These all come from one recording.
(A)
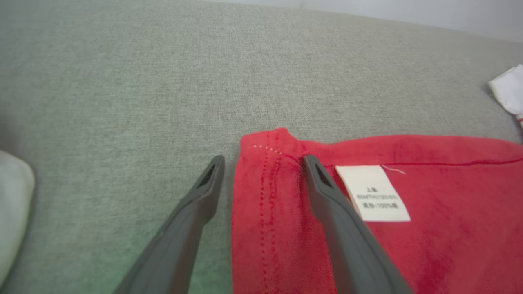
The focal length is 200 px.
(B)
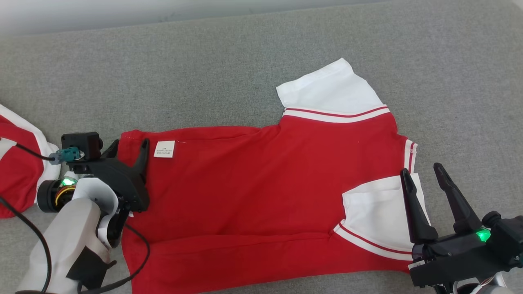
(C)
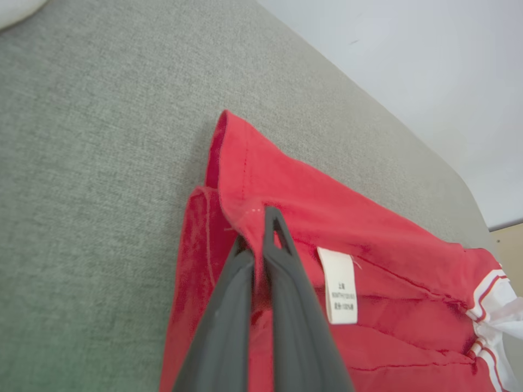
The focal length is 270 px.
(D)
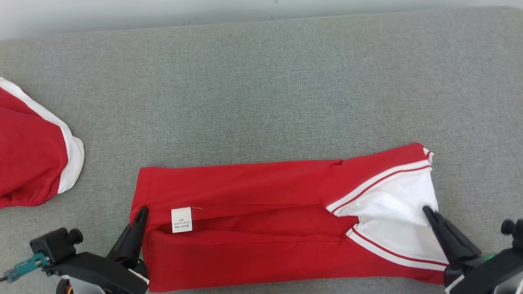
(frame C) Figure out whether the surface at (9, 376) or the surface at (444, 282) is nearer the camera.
the surface at (9, 376)
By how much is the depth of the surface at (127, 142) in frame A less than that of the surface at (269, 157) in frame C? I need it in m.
0.051 meters
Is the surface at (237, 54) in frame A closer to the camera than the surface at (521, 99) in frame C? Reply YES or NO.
YES
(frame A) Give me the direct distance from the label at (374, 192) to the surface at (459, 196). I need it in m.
0.054 meters
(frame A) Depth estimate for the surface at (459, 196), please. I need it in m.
0.101 meters
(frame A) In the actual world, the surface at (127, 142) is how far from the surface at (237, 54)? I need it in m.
0.091 meters
